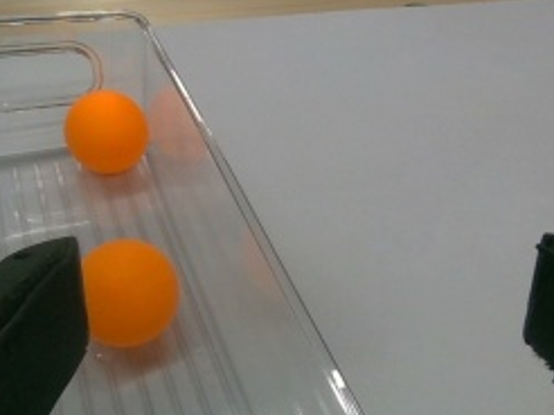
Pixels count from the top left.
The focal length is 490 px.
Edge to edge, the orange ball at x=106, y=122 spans 0.037 meters.
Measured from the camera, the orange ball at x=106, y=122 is 0.226 meters away.
